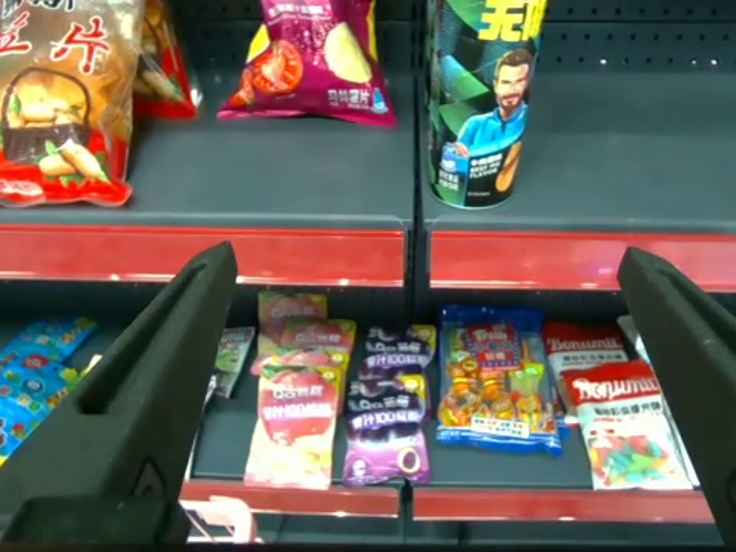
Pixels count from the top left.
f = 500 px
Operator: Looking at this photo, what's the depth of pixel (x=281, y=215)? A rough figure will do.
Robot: Approximately 36 cm
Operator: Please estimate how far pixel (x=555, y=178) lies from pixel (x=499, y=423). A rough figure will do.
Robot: Approximately 38 cm
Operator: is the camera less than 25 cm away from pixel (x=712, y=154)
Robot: No
